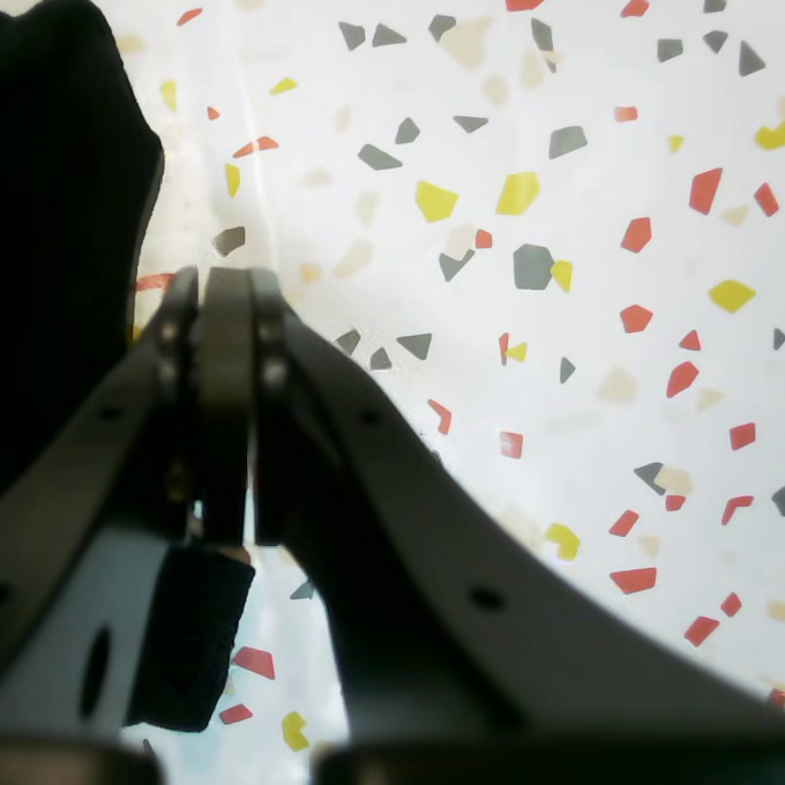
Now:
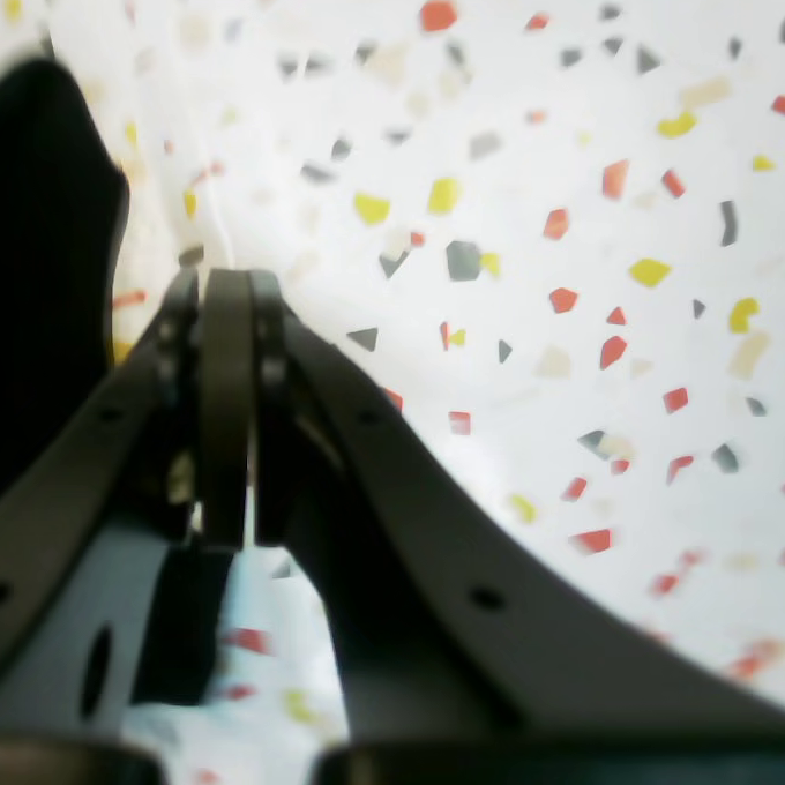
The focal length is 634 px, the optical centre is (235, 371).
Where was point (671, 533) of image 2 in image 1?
[716, 576]
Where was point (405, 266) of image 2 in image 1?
[468, 268]
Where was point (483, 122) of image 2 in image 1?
[567, 115]
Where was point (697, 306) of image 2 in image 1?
[778, 336]
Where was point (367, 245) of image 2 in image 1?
[428, 241]
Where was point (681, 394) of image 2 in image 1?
[749, 429]
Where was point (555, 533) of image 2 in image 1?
[597, 569]
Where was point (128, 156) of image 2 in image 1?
[166, 120]
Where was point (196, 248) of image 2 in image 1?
[236, 229]
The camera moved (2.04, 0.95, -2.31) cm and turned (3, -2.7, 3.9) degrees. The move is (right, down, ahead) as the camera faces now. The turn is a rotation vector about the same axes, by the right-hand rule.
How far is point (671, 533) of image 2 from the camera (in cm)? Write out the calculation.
Match in image 1: (716, 576)
Lens distortion: small
With the camera's turn undone = (716, 576) rotated by (-3, 2.7, -3.9) degrees = (789, 586)
Shift in x = 789 - 671 = 118 px
Pixels from centre = 789 - 235 = 554 px
Depth = (focal length * move right - pixels from centre * move ahead) / shift = (634 * 2.04 - 554 * (-2.31)) / 118 = (1293.36 - (-1279.74)) / 118 = 2573.1 / 118 = 21.8 cm
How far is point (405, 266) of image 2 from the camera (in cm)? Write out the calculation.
Match in image 1: (468, 268)
Lens distortion: small
With the camera's turn undone = (468, 268) rotated by (-3, 2.7, -3.9) degrees = (494, 283)
Shift in x = 494 - 405 = 89 px
Pixels from centre = 494 - 235 = 259 px
Depth = (focal length * move right - pixels from centre * move ahead) / shift = (634 * 2.04 - 259 * (-2.31)) / 89 = (1293.36 - (-598.29)) / 89 = 1891.65 / 89 = 21.3 cm
